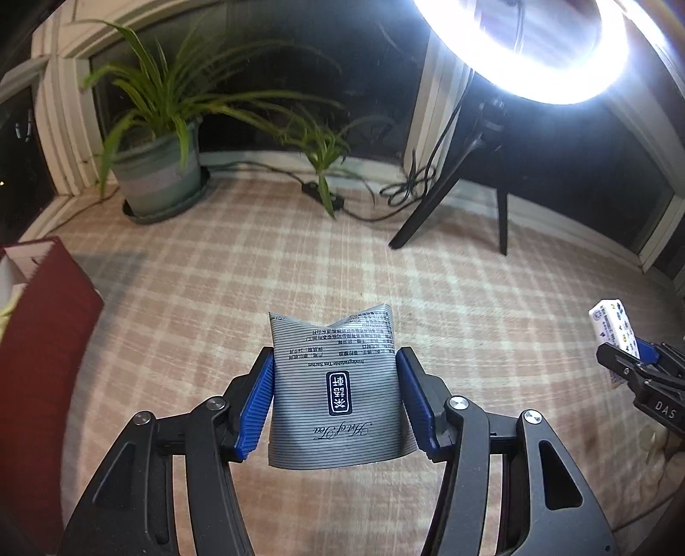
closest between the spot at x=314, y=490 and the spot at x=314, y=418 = the spot at x=314, y=418
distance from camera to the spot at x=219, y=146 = 38.3 cm
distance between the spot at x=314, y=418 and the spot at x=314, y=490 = 9.5 cm
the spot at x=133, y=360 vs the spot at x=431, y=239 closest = the spot at x=133, y=360
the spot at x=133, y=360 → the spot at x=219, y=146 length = 37.5 cm
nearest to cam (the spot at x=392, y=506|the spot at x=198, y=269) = the spot at x=392, y=506
